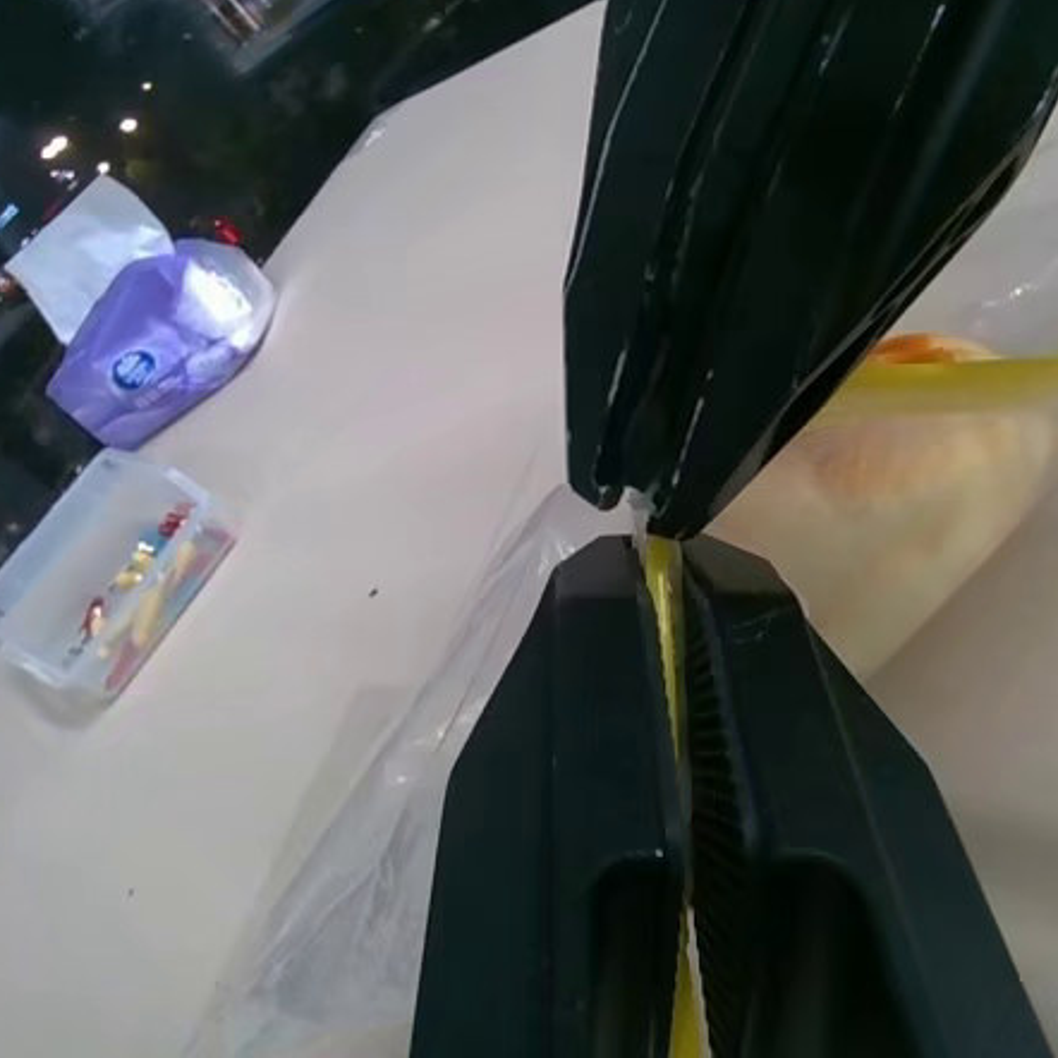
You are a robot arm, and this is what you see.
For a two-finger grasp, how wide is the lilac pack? 0.085 m.
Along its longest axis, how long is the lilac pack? 0.138 m.
